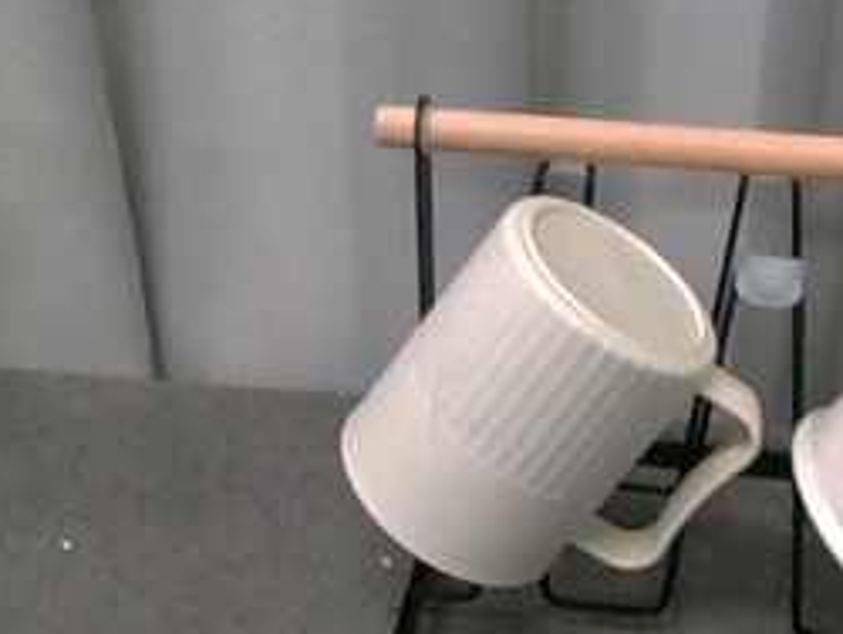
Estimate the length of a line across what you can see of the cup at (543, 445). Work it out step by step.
Real size ≈ 11.6 cm
Opposite edges: (446, 571), (676, 275)
Size in the image = sqrt((676 - 446)^2 + (571 - 275)^2) = 375 px
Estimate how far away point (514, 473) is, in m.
0.392
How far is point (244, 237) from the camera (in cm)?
57.2
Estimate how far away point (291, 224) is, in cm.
56.1
